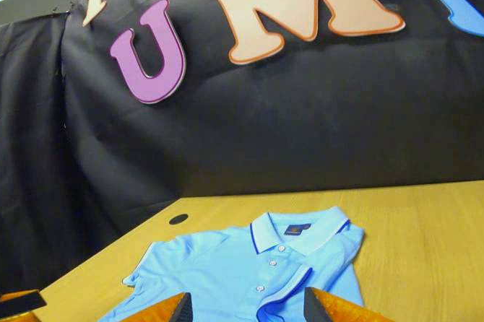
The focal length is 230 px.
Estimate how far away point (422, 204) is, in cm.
31.3
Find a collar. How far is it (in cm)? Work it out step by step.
Position in the image: (329, 220)
Edges: (251, 236), (342, 229)
Span in the image = √((342 − 251)² + (236 − 229)²) = 91 px
Actual span ≈ 14.9 cm
Distance = focal length × actual span ÷ span in the image = 230 × 14.9 ÷ 91 = 37.7 cm
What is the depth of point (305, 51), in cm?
33.5
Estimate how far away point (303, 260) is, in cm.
28.9
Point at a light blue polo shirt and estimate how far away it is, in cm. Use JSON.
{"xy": [243, 287], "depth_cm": 27.5}
